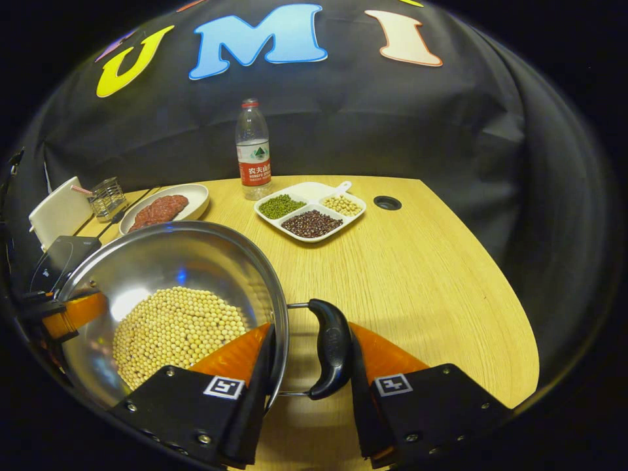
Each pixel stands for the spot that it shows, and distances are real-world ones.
how far away is the spot at pixel 366,358 from the spot at pixel 384,320

Roughly 104 millimetres.

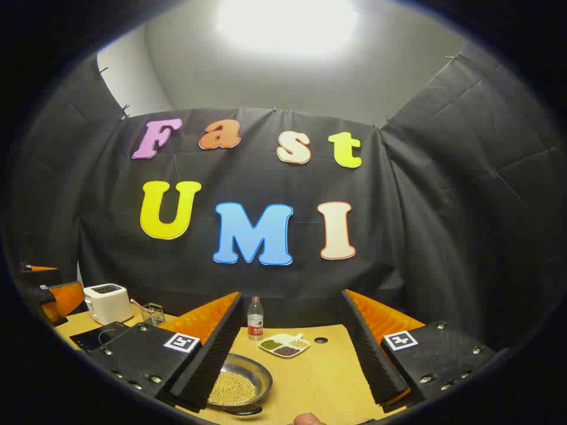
how far away is the spot at pixel 142,271 from the spot at pixel 129,217

Roughly 330 millimetres.

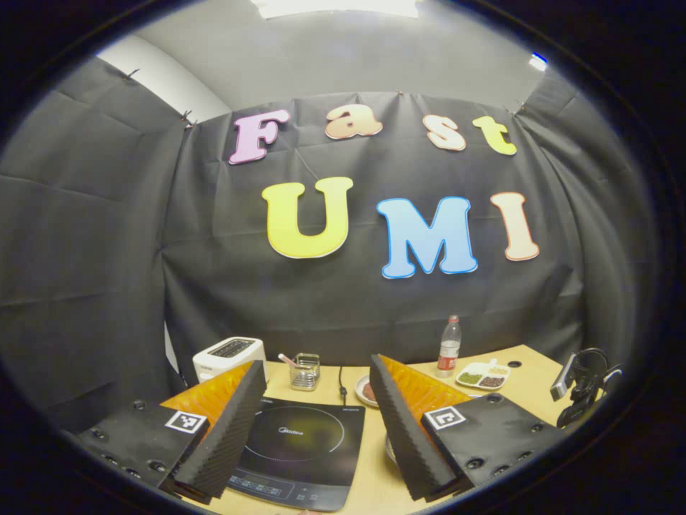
how far away is the spot at pixel 197,297 from the spot at pixel 401,101

Roughly 1493 millimetres.

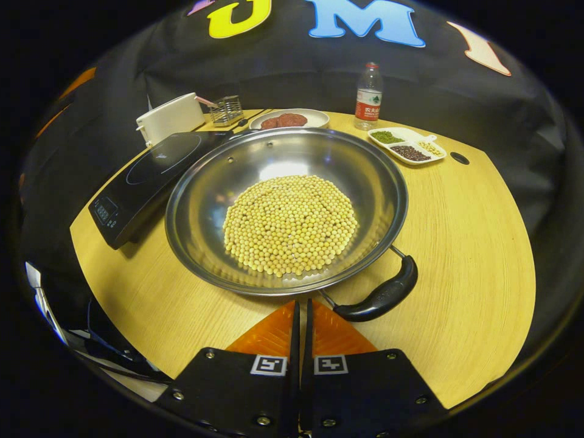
how far away is the spot at pixel 291,342 from the spot at pixel 294,278

Roughly 104 millimetres.

